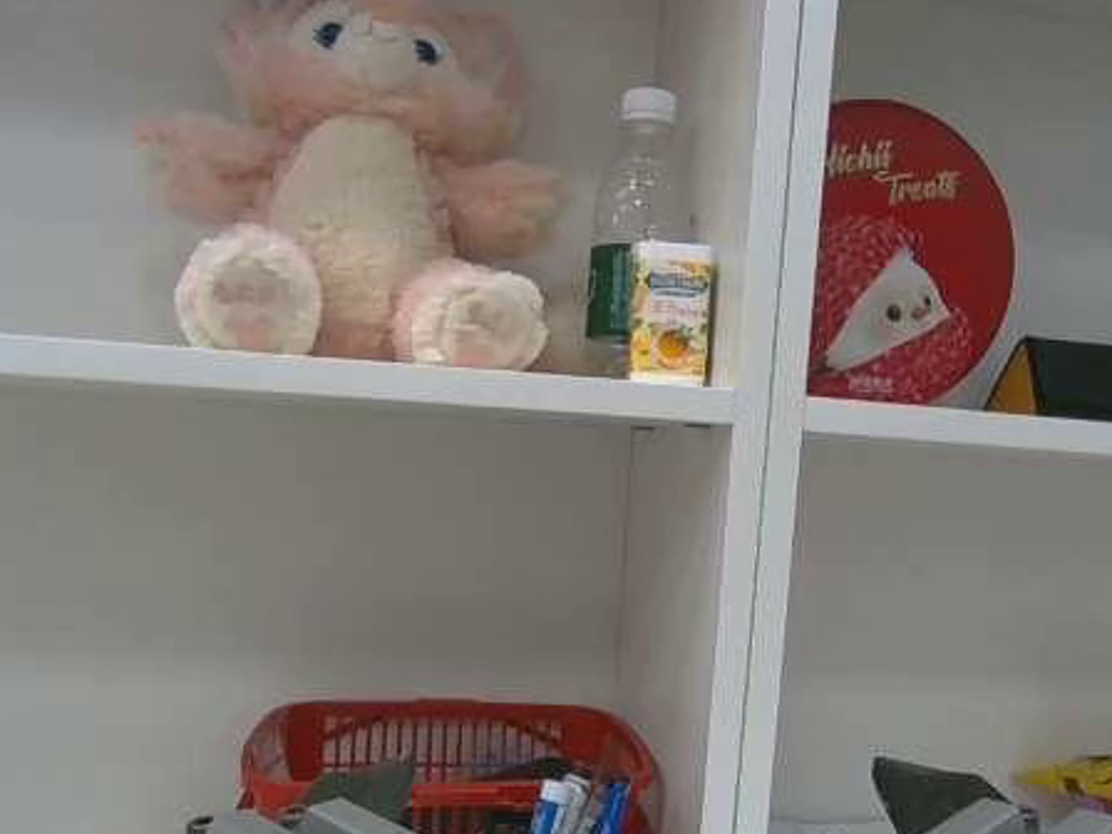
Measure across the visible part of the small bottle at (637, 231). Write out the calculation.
True size ≈ 5.6 cm
Opposite edges: (593, 227), (687, 237)
Apparent size = √((687 − 593)² + (237 − 227)²) = 95 px
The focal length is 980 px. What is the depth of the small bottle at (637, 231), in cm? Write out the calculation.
Distance = focal length × true size ÷ apparent size = 980 × 5.6 ÷ 95 = 57.8 cm
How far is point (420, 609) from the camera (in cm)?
71.7
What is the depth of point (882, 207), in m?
0.67
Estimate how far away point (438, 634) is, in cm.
72.1
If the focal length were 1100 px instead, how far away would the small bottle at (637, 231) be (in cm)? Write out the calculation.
Distance = focal length × true size ÷ apparent size = 1100 × 5.6 ÷ 95 = 64.8 cm
